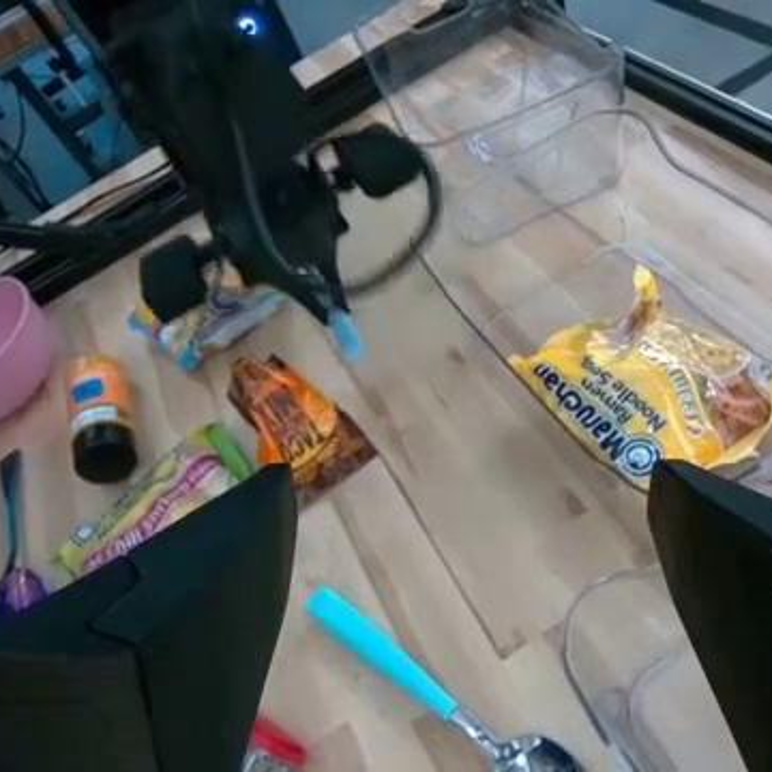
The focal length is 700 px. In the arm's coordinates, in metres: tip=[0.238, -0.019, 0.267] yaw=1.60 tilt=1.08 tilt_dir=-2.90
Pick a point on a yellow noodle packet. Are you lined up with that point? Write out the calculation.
Yellow noodle packet: at (657, 393)
Going straight down, the gripper lands: below the image
Offset right in the image ≈ 0.034 m
Offset up in the image ≈ 0.178 m
Image right, in the arm's axes = (cos(yaw), sin(yaw)) = (cos(1.60), sin(1.60)) = (-0.029, 1.000)
Image up, in the arm's axes = (-sin(yaw), cos(yaw)) = (-1.000, -0.029)
Move = offset right * image right + offset up * image up = 0.034 * (-0.029, 1.000) + 0.178 * (-1.000, -0.029) = (-0.179, 0.029) m
New position = tip + move = (0.238, -0.019) + (-0.179, 0.029) = (0.059, 0.010) m
Length of the move = sqrt((-0.179)^2 + 0.029^2) = 0.181 m
Lined up (within 0.02 m)? 0.181 >= 0.02, so no
